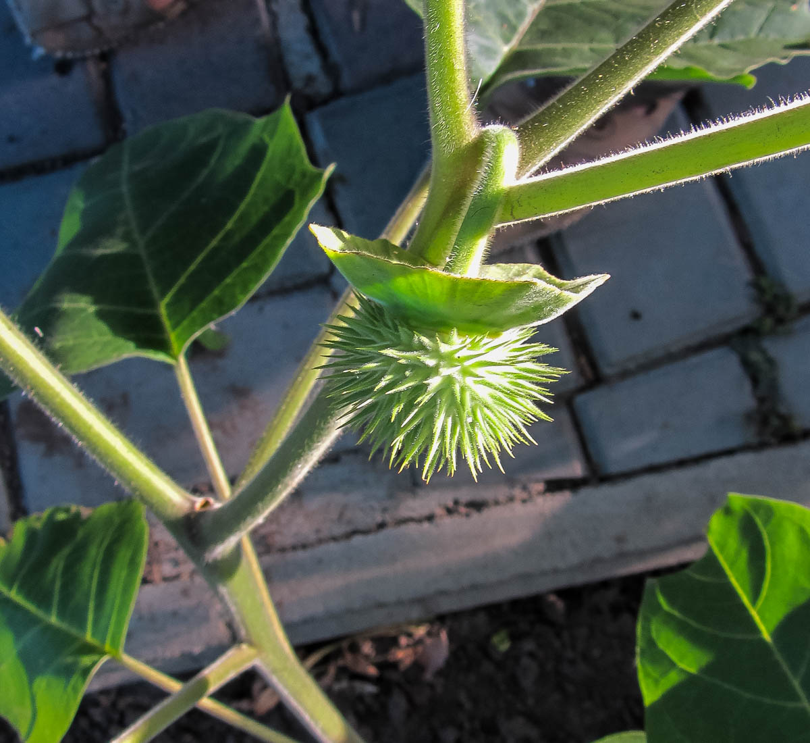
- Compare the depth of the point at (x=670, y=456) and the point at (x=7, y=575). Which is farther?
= point at (x=670, y=456)
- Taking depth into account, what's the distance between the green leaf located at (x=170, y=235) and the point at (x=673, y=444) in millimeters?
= 224
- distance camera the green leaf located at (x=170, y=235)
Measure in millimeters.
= 283
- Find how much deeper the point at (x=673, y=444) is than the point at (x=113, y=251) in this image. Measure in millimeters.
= 139
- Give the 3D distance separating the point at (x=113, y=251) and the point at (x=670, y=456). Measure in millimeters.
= 234
